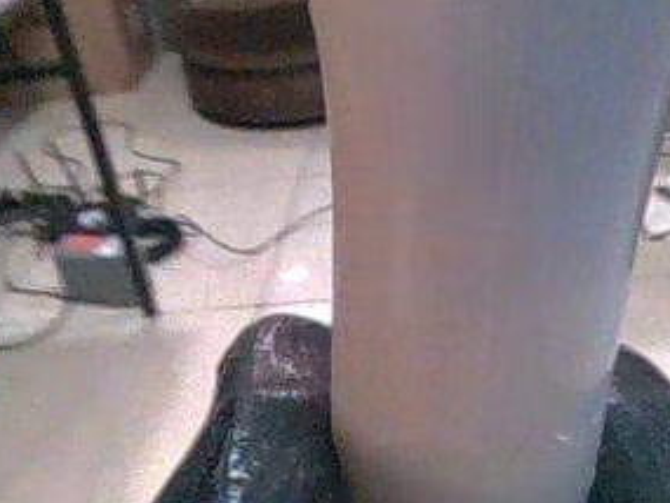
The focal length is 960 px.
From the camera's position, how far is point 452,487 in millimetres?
65

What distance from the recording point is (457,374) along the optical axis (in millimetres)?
62

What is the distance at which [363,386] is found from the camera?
67mm

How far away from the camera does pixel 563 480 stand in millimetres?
69

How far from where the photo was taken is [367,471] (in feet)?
0.225

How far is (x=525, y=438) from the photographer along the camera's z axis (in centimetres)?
6.4

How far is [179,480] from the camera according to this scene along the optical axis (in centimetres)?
7.8

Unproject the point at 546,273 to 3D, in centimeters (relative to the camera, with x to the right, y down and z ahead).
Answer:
(1.3, 0.1, 6.0)

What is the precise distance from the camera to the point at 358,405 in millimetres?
68

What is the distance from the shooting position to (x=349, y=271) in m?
0.065
